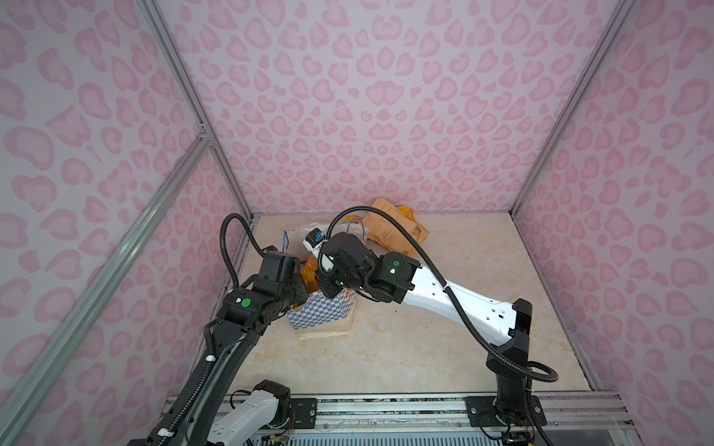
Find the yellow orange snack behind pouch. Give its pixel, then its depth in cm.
(404, 208), 117.8 cm
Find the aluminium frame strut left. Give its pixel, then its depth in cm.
(200, 146), 87.7 cm
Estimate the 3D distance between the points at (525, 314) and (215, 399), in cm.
50.3
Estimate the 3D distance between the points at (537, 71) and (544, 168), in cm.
36.2
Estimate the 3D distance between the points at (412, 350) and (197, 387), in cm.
61.1
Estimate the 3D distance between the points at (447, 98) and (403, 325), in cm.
75.1
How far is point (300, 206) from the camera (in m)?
1.239
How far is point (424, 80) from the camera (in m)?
0.862
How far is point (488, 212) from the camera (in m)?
1.247
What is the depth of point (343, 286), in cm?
58.3
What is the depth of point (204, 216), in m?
0.960
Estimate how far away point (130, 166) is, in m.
0.669
